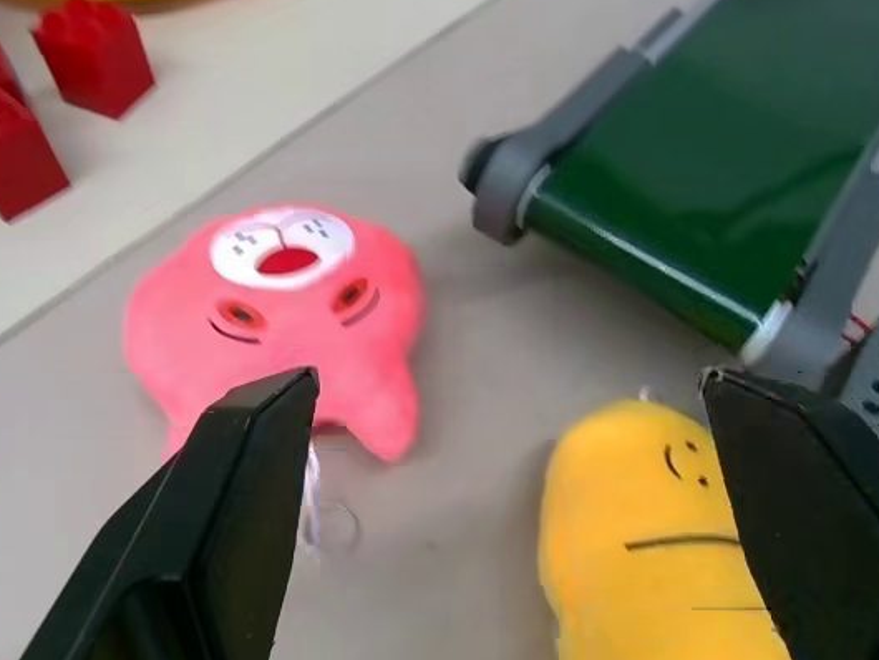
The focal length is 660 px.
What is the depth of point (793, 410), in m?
0.080
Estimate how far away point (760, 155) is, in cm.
20.8
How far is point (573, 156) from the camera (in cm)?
20.2
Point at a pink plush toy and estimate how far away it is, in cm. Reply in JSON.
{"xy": [274, 289], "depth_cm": 18.2}
